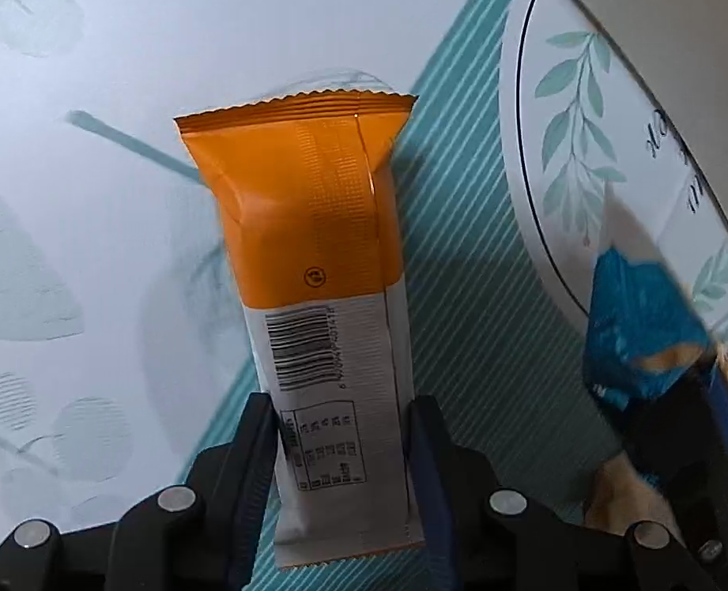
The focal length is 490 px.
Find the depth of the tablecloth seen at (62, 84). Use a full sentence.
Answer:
The camera is separated from the tablecloth seen at (62, 84) by 0.106 meters.
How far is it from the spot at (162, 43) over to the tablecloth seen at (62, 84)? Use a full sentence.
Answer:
The tablecloth seen at (62, 84) lies at a distance from the spot at (162, 43) of about 0.031 meters.
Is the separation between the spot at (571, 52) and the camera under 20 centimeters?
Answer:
Yes
